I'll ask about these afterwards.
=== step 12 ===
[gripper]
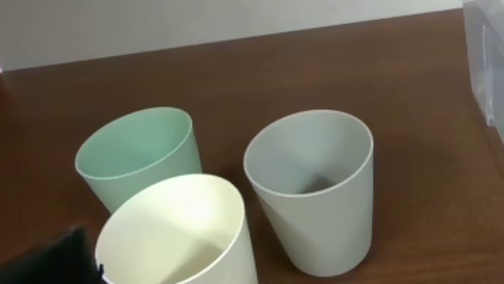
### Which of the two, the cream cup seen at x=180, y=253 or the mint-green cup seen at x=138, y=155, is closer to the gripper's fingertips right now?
The cream cup

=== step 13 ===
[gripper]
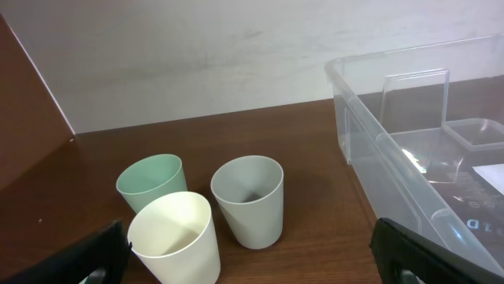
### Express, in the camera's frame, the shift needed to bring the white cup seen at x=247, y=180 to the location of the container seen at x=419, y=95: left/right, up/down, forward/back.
Right by 26.6 centimeters / up by 11.9 centimeters / forward by 8.4 centimeters

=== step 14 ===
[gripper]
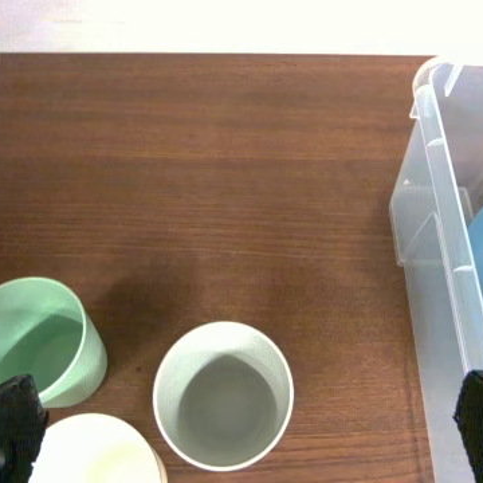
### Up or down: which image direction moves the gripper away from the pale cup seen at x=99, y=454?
Up

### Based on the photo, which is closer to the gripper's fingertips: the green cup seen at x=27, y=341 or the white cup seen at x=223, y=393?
The white cup

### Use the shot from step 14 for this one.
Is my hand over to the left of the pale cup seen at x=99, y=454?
No

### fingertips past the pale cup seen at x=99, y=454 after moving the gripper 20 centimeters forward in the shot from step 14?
Yes

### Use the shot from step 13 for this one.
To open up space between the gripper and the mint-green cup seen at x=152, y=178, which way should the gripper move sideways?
Right

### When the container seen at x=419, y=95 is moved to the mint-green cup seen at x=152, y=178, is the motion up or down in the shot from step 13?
Down

